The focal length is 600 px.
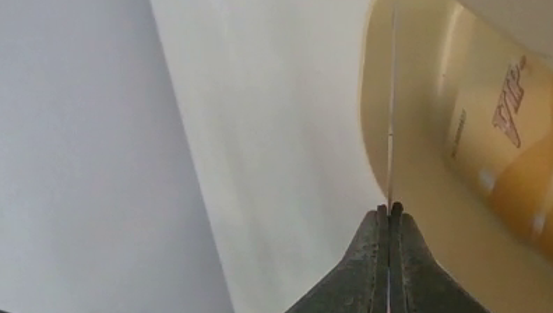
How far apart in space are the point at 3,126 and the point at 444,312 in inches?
31.21

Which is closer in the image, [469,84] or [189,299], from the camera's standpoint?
[469,84]

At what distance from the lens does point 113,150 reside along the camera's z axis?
837 mm

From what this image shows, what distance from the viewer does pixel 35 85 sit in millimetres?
802

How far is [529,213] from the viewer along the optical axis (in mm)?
208

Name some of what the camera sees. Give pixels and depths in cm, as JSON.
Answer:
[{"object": "orange-yellow card", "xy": [539, 168], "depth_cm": 19.8}, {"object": "thin credit card", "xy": [394, 97], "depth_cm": 23.9}]

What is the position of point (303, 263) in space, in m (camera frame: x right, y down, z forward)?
(0.024, 0.089, 0.507)

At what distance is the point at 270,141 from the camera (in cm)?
50.1

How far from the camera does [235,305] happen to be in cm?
82.2

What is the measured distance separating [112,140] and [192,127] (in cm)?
13.5

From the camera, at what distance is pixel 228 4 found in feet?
1.661

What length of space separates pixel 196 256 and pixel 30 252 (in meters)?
0.203

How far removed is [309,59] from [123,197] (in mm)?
523

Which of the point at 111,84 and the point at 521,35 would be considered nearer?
the point at 521,35

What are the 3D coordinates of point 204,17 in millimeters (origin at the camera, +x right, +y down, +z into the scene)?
(-63, -129, 582)

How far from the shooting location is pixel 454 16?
218 mm

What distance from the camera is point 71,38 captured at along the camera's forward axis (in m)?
0.810

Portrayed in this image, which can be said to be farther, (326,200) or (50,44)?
(50,44)
